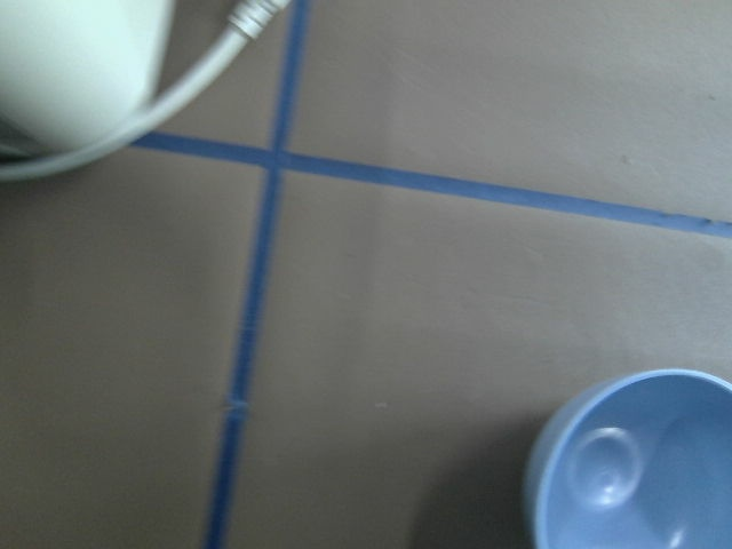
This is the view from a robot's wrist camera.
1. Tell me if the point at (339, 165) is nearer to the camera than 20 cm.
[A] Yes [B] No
[B] No
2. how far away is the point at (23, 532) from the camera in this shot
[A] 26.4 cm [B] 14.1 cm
[A] 26.4 cm
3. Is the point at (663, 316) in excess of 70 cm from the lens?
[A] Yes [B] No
[B] No
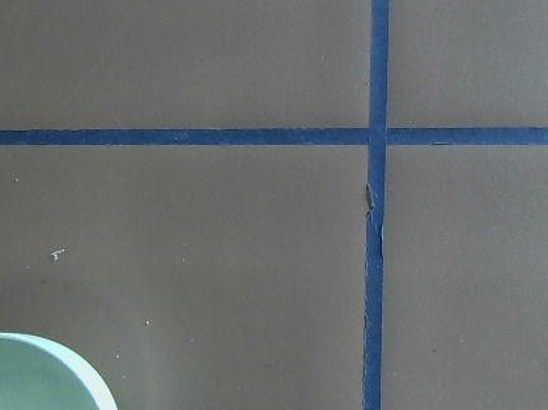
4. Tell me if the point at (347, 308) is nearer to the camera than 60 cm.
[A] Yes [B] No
[A] Yes
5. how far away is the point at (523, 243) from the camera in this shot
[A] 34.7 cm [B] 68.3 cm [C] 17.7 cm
[A] 34.7 cm
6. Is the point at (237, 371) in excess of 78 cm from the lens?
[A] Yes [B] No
[B] No
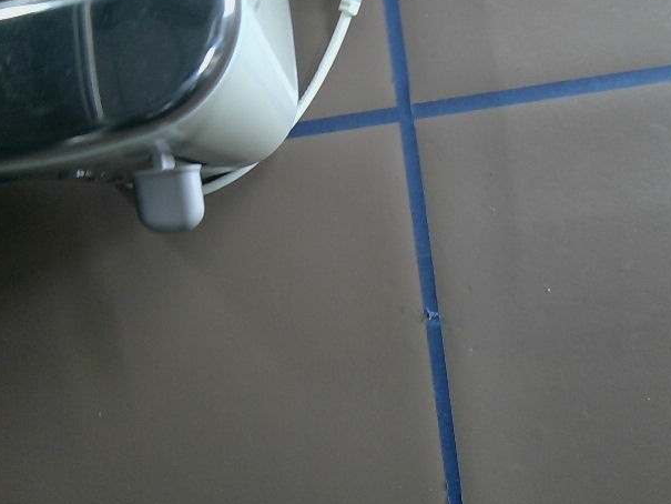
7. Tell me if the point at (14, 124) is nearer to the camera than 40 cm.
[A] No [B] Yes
[B] Yes
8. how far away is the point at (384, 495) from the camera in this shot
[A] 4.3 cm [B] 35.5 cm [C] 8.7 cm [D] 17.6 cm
[B] 35.5 cm
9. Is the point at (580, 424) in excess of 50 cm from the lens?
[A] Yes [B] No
[B] No
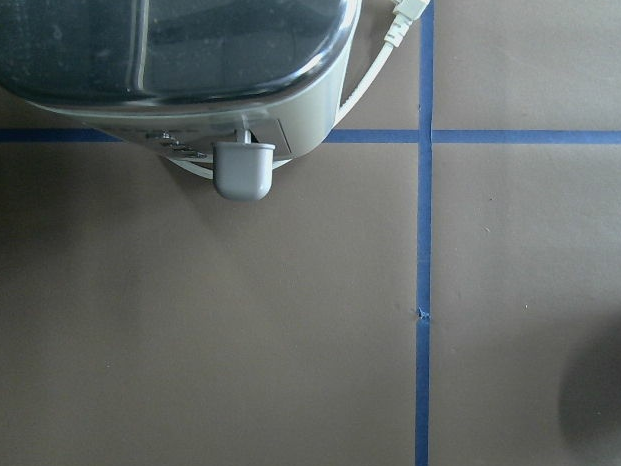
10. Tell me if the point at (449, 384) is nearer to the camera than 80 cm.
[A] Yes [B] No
[A] Yes
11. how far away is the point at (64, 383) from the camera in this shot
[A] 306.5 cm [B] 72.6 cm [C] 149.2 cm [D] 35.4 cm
[D] 35.4 cm
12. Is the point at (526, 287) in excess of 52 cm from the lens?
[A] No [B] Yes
[A] No
